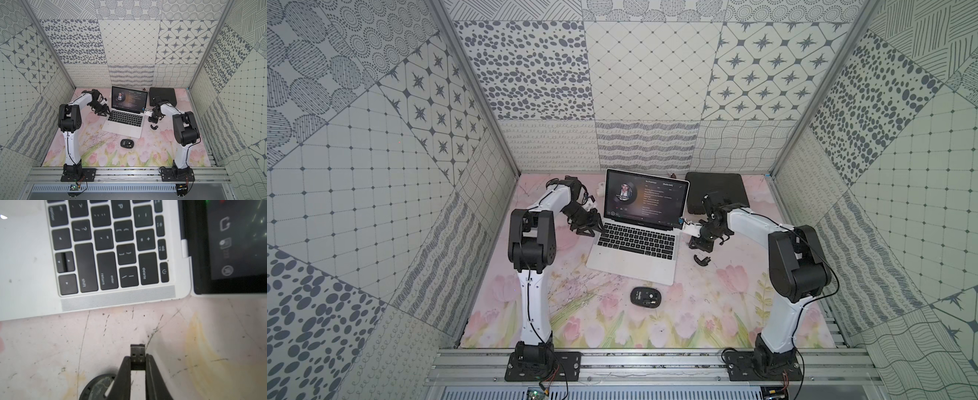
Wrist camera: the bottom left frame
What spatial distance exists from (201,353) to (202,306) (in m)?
0.046

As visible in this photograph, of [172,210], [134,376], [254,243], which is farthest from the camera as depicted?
[134,376]

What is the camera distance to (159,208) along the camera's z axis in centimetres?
9.6

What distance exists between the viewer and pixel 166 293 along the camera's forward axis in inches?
4.00

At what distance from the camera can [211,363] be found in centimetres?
11.6

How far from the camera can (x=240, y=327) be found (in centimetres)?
11.2

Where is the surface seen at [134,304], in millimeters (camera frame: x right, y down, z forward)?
(1, 4, 113)

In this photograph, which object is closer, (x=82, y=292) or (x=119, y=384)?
(x=119, y=384)

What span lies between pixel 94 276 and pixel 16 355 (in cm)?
11.6

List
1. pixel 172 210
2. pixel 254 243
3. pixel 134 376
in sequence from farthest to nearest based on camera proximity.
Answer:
1. pixel 134 376
2. pixel 172 210
3. pixel 254 243

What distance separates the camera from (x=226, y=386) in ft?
0.385

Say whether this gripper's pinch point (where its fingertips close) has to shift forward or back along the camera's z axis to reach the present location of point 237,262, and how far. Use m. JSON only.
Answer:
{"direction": "back", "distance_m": 0.027}

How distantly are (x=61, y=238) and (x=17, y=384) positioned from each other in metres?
0.148

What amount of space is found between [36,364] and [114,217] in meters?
0.158

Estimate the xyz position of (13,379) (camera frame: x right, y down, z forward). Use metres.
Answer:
(-0.126, 0.078, 0.124)

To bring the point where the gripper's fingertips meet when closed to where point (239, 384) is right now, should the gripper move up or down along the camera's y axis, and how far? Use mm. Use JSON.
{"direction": "down", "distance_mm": 35}

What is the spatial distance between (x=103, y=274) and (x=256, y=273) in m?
0.107

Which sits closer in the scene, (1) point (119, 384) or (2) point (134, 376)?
(1) point (119, 384)

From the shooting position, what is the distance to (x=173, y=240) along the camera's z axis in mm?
98

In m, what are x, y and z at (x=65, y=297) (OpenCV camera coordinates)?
(-0.062, -0.002, 0.105)

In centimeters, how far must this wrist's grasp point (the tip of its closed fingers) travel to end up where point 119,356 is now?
2.9

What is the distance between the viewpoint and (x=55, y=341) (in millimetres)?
119

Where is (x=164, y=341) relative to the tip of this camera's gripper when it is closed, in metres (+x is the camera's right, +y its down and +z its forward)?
(0.029, -0.009, 0.019)

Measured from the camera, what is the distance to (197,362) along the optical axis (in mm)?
116

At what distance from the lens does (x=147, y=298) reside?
0.103 m

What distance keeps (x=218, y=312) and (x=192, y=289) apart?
0.039 meters

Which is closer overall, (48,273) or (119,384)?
(119,384)
